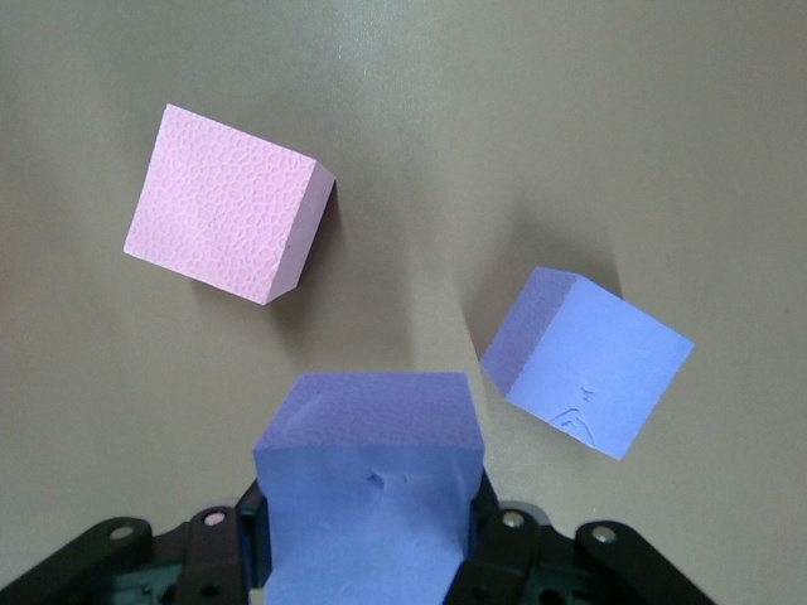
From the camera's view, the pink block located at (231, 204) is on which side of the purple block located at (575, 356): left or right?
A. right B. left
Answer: B
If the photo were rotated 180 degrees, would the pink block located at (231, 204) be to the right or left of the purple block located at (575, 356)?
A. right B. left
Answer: A
